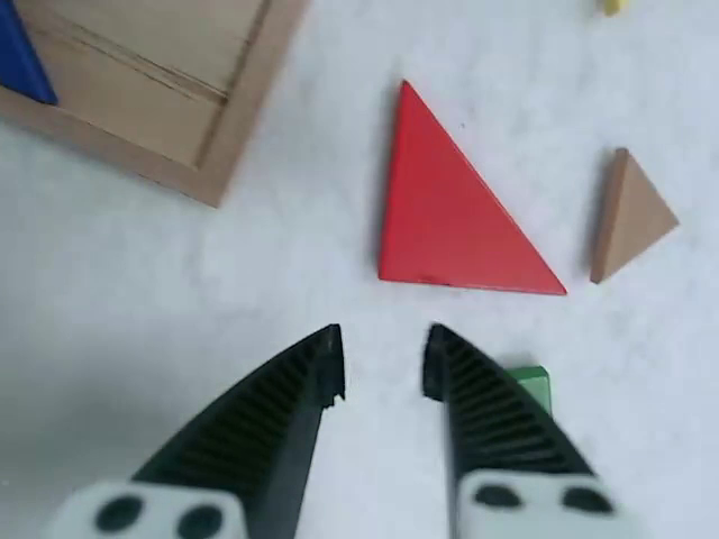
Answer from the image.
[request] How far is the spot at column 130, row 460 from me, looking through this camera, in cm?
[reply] 19.7 cm.
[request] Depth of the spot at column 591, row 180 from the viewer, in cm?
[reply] 17.6 cm.
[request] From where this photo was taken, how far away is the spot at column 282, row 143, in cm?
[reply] 17.3 cm.
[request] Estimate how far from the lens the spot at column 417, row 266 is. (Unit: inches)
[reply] 6.8 in.
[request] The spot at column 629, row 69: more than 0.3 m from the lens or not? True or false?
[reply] False.
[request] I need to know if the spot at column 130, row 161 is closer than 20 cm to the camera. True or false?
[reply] True.
